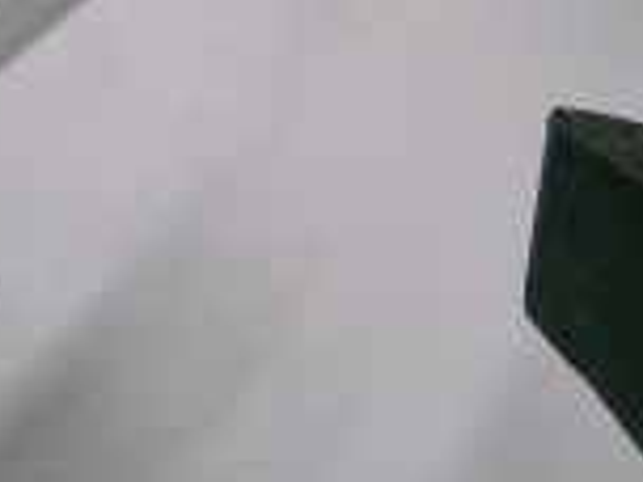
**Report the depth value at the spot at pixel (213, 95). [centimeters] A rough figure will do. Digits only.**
17

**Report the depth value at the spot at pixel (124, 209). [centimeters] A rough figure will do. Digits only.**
15

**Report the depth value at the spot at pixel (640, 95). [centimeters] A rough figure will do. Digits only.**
21

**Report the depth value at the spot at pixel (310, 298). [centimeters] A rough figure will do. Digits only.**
16

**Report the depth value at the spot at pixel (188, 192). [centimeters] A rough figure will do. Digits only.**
16

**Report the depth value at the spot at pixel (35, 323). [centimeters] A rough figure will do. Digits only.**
14

